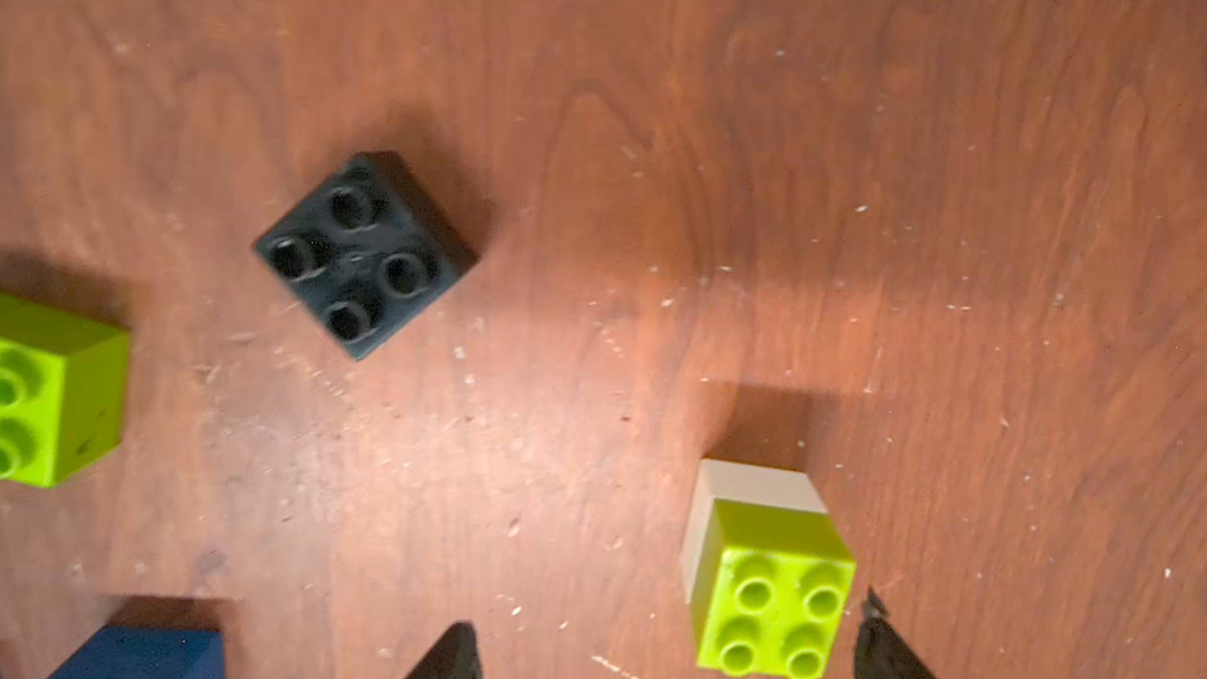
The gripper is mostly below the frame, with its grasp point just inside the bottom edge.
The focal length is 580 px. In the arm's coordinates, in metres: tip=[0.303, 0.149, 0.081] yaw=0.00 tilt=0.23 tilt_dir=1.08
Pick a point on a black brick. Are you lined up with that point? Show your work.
Black brick: pixel (365, 253)
Going straight down, the gripper lands at: (660, 458)
Gap right in the image ≈ -0.064 m
Gap up in the image ≈ 0.057 m
Image right, in the arm's axes = (cos(yaw), sin(yaw)) = (cos(0.00), sin(0.00)) = (1.000, 0.000)
Image up, in the arm's axes = (-sin(yaw), cos(yaw)) = (0.000, 1.000)
Move = gap right × image right + gap up × image up = -0.064 × (1.000, 0.000) + 0.057 × (0.000, 1.000) = (-0.064, 0.057) m
Goal = tip + move = (0.303, 0.149) + (-0.064, 0.057) = (0.239, 0.206) m
Distance to move = √((-0.064)² + 0.057²) = 0.086 m
Lined up (within 0.02 m)? 0.086 ≥ 0.02, so no
